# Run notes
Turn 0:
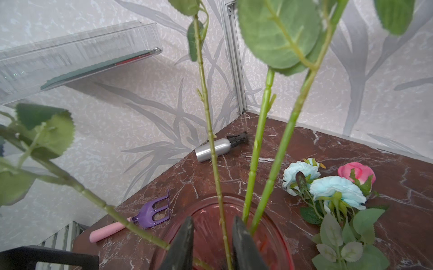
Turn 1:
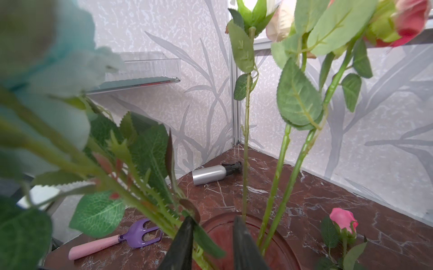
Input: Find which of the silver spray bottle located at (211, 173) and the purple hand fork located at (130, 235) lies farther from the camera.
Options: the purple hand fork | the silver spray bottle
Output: the silver spray bottle
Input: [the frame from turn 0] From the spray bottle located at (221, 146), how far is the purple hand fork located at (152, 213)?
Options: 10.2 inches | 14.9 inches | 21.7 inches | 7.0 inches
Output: 10.2 inches
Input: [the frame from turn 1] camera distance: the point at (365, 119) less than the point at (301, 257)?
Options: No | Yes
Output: No
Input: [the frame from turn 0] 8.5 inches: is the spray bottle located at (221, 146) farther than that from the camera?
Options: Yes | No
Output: Yes
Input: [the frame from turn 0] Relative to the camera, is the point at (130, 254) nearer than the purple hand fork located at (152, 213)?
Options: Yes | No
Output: Yes
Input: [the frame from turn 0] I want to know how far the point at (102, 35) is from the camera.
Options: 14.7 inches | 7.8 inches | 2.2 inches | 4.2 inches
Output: 14.7 inches
